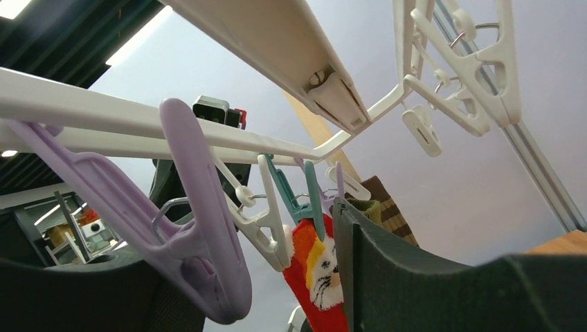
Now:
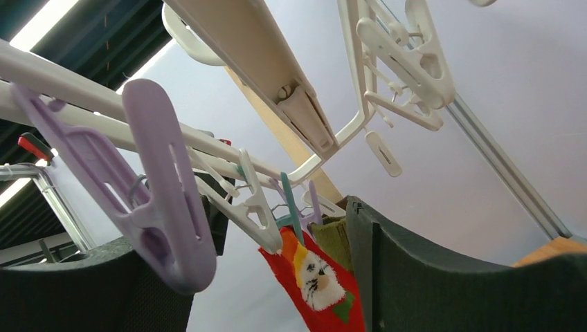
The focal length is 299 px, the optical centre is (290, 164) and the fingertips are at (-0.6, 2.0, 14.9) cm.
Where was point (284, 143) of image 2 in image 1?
[300, 113]
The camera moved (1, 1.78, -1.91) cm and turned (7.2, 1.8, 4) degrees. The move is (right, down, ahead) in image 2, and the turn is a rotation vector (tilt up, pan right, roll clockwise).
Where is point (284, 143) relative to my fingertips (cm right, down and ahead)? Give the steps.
Match in image 1: (300, 113)
Lens distortion: small
Without the rotation = (300, 113) rotated by (-7.2, -1.8, -4) degrees = (288, 151)
Parallax in y = 151 - 143 = 8 px, too small to triangulate
Depth ≈ 37.7 cm
Right of the camera = (x - centre x) × depth / focal length = (284 - 290) × 37.7 / 299 = -0.8 cm
Down from the camera = (y - centre y) × depth / focal length = (143 - 164) × 37.7 / 299 = -2.6 cm
From the fingertips = (right, down, depth) - fingertips = (-0.8, -2.6, 37.7) - (-0.6, 2.0, 14.9) = (-0.2, -4.6, 22.8) cm
Between the fingers? no
